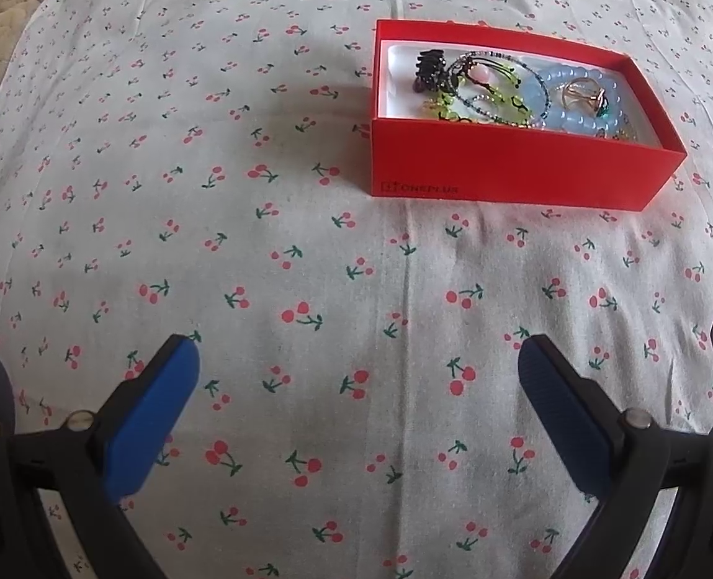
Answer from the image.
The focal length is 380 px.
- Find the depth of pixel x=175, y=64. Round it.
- Roughly 10 inches.
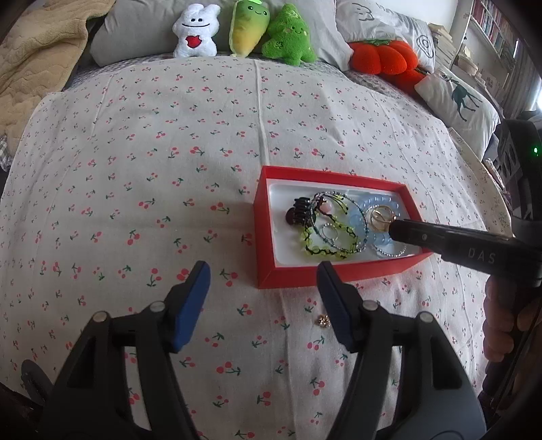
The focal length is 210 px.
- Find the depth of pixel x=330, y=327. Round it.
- Roughly 6 inches.
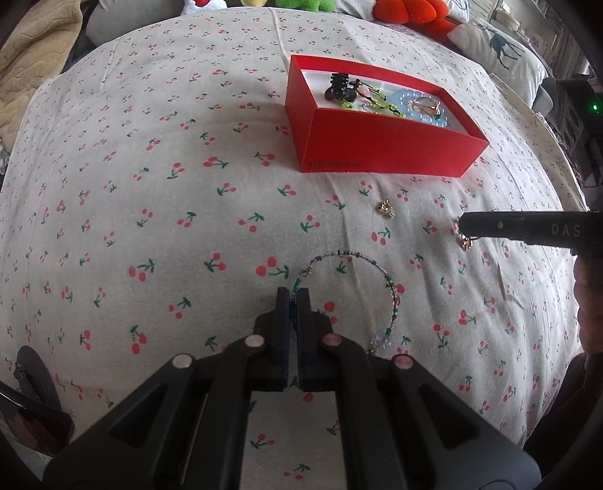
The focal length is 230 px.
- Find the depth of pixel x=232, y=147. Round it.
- Roughly 6 inches.
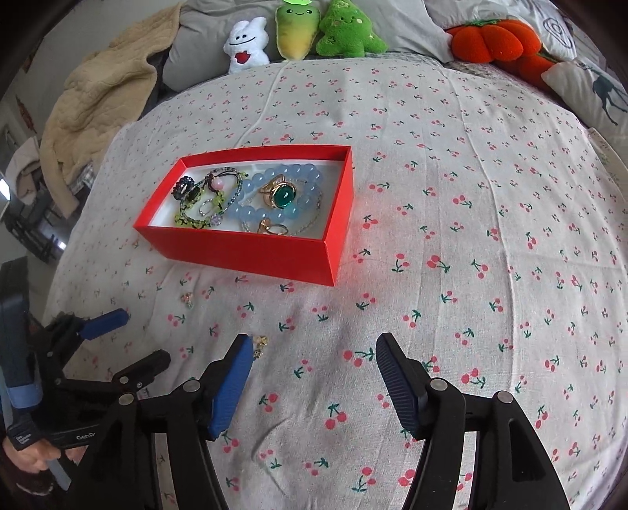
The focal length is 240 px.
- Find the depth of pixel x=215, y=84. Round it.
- Roughly 14 inches.
